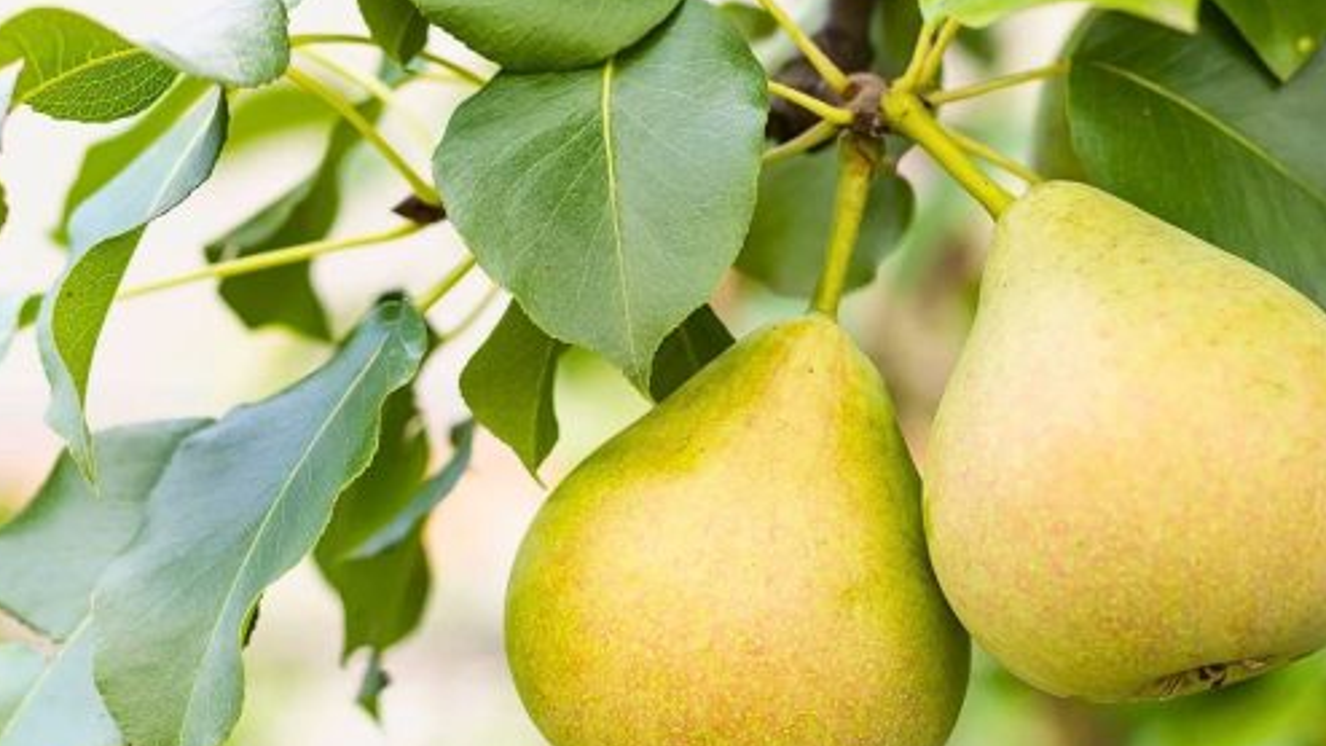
<question>distance camera the ripe yellow-green pear located at column 742, row 597
a. 353 millimetres
b. 512 millimetres</question>
<answer>b. 512 millimetres</answer>
<question>Ignore everything else; how wide is the pear stem located at column 846, row 218? I need it in mm. No need to be exact.</question>
<answer>4 millimetres.</answer>
<question>Sanity check: how long is the pear stem located at column 846, row 218 really?
a. 32 millimetres
b. 19 millimetres
c. 94 millimetres
d. 55 millimetres</question>
<answer>a. 32 millimetres</answer>
